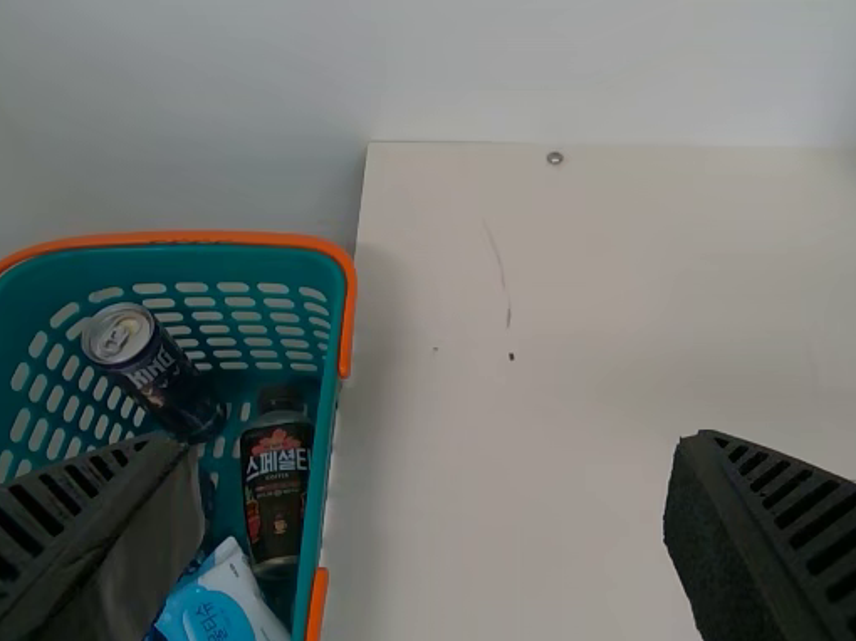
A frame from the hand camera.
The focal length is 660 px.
| the blue-white packet @ (219, 625)–the basket @ (255, 302) distance | 25.6 cm. |
| width of the can @ (126, 343) in scene | 5.0 cm. |
| the basket distance to camera | 54.4 cm. |
| camera-to-dark bottle @ (279, 440) distance | 54.1 cm. |
